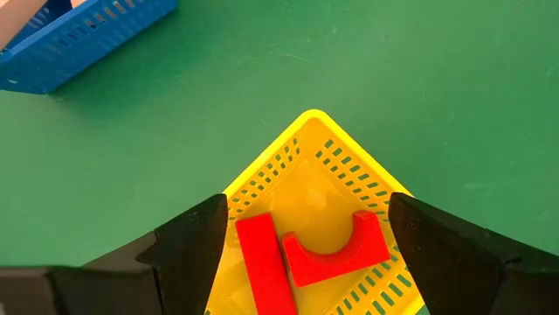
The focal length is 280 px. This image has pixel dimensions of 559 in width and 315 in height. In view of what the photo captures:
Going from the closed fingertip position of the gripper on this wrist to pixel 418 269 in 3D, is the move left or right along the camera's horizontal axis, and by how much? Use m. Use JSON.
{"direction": "right", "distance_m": 0.032}

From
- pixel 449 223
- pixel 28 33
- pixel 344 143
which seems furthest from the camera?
pixel 28 33

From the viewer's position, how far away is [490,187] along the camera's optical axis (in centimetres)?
20.4

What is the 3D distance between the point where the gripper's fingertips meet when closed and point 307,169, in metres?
0.096

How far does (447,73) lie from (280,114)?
5.20 inches

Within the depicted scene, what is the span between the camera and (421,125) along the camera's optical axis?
0.210 m

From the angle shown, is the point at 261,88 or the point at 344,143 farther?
the point at 261,88

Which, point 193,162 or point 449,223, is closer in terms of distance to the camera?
point 449,223

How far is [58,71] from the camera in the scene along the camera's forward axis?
0.201m

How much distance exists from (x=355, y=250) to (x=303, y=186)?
0.055m

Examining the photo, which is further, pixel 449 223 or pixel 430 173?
pixel 430 173

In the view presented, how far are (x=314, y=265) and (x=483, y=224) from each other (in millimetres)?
131

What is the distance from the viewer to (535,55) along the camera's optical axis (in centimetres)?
21.8

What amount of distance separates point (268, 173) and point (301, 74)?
3.45 inches

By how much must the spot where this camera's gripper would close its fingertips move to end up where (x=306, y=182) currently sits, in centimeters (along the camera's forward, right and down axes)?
(9.4, 0.7, -0.3)

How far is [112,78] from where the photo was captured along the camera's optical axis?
0.706ft

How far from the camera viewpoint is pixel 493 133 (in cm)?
21.0

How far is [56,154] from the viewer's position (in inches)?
8.19

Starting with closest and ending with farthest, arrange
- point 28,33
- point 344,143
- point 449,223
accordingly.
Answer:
point 449,223 < point 344,143 < point 28,33

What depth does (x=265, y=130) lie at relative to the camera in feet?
0.689

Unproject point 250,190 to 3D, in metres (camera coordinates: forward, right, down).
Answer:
(0.170, -0.019, 0.018)

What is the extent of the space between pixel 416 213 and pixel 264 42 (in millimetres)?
179

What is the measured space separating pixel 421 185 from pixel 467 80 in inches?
3.54

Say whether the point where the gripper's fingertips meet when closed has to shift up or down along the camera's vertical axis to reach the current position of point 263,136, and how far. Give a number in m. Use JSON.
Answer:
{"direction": "up", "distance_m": 0.037}

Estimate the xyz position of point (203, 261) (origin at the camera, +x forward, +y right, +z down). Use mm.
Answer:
(82, -23, 29)

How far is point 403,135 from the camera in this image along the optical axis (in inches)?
8.25

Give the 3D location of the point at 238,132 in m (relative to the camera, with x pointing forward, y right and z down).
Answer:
(0.210, -0.032, -0.021)
